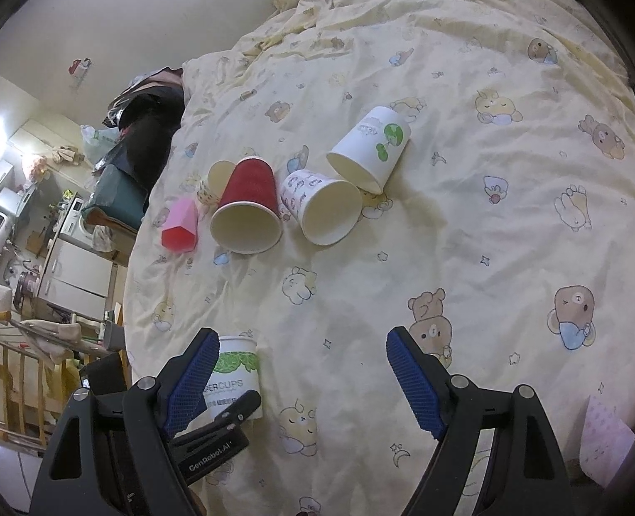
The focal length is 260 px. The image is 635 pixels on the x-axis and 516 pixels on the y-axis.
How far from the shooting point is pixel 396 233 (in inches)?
9.42

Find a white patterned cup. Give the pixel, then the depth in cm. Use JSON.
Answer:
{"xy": [323, 207], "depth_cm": 23.9}

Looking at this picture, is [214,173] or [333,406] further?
[214,173]

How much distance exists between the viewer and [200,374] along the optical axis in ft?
0.292

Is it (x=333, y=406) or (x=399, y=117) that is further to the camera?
(x=399, y=117)

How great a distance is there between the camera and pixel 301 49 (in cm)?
56.7

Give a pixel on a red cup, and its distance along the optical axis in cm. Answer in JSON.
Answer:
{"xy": [248, 210], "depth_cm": 27.4}

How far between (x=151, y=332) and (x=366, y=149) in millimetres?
428

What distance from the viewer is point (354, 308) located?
0.757 ft

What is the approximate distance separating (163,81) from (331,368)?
4.491 feet

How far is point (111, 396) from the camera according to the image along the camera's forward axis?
0.059m

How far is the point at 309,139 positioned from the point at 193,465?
392mm

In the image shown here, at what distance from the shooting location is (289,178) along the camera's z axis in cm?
27.3

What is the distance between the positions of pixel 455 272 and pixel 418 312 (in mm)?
46

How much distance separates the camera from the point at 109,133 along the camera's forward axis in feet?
2.678

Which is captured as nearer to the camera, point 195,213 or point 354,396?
point 354,396

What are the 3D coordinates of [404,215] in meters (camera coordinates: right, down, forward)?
(0.086, -0.042, 0.241)

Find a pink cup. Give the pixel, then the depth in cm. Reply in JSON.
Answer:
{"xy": [180, 229], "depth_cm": 37.8}

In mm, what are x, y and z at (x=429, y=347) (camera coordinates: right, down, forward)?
(91, 71, 182)

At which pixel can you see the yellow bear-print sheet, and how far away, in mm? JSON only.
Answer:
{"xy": [500, 244], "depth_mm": 177}

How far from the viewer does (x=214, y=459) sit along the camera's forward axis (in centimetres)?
12.1
